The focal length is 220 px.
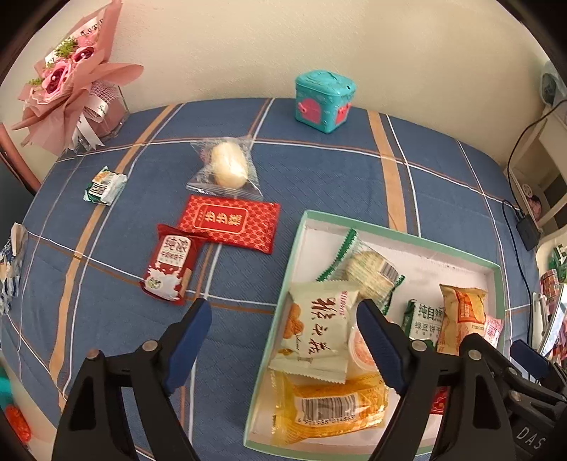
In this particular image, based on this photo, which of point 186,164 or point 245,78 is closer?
point 186,164

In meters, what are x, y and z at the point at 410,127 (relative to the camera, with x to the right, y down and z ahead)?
(0.261, -0.236, 0.343)

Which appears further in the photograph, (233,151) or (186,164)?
(186,164)

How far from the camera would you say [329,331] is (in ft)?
0.538

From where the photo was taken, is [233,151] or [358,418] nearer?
[358,418]

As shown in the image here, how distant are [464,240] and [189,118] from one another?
50.6 cm

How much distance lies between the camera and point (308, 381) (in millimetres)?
159

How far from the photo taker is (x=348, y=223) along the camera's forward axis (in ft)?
0.707

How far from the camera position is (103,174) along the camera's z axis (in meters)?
0.256

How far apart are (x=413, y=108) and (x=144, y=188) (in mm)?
543

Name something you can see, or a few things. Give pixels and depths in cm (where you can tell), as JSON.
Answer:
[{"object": "red milk-candy pack", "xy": [170, 267], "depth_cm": 19.3}, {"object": "red flat pack", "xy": [230, 221], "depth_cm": 23.1}, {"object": "green-rimmed white box", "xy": [396, 232], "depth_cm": 20.8}, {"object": "pink bouquet", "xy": [67, 82]}, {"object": "small green pack", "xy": [104, 186], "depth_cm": 24.2}, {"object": "clear-wrapped pastry", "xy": [228, 165]}]

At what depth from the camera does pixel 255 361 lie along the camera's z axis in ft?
0.586

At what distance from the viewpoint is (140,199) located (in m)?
0.256

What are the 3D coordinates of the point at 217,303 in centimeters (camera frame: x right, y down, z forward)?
(-6.4, 5.9, 20.2)

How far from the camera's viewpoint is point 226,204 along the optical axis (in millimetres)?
241

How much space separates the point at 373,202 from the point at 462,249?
0.152 m

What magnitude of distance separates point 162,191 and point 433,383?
32.5cm

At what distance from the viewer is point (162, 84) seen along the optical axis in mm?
355
